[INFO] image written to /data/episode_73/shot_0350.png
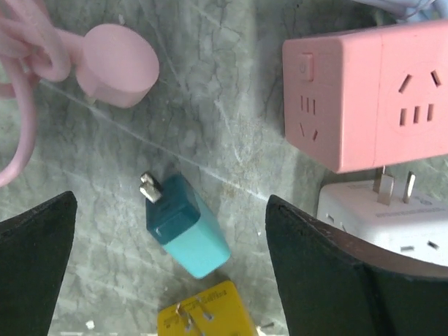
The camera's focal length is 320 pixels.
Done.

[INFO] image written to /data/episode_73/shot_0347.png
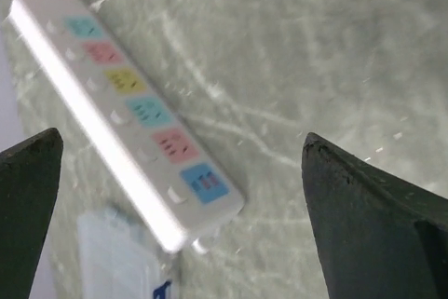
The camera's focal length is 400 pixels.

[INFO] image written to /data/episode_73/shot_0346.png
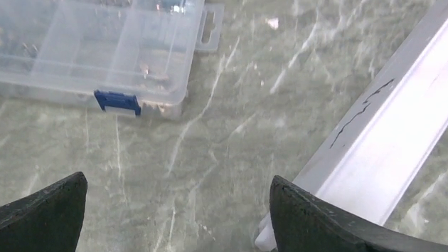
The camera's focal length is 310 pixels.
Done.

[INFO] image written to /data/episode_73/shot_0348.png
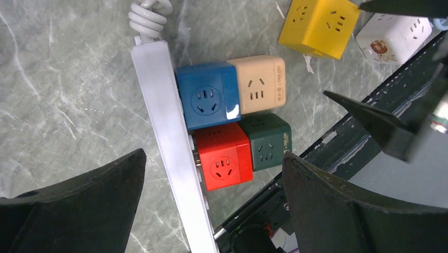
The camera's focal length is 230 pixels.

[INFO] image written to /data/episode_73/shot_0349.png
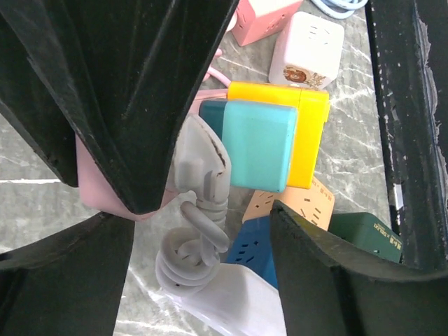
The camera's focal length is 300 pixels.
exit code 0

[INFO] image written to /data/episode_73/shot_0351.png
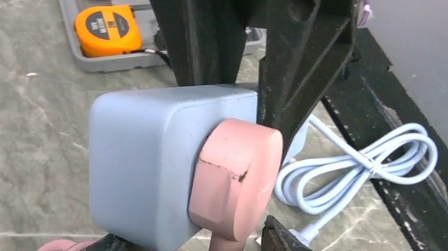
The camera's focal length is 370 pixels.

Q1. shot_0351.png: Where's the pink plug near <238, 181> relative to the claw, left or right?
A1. For alignment with the pink plug near <238, 181>, the direction of travel is right.

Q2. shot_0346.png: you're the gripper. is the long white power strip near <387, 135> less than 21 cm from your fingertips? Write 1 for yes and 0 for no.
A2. 1

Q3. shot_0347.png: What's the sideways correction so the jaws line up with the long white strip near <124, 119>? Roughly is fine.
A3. In the left-right direction, the long white strip near <124, 119> is displaced from the claw by 6 cm to the left.

